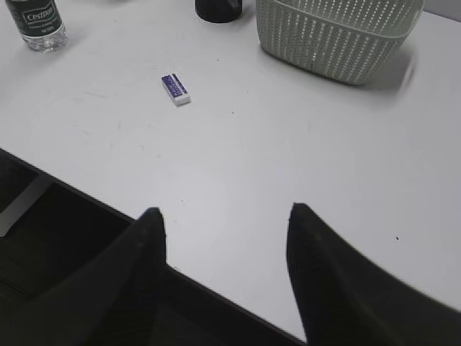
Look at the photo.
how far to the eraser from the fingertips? 36.9 cm
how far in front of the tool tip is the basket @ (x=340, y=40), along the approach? 35.6 cm
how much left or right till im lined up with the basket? right: 14.5 cm
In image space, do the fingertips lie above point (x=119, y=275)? yes
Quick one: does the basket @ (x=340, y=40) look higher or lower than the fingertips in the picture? higher
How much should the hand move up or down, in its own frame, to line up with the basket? up: 2.6 cm
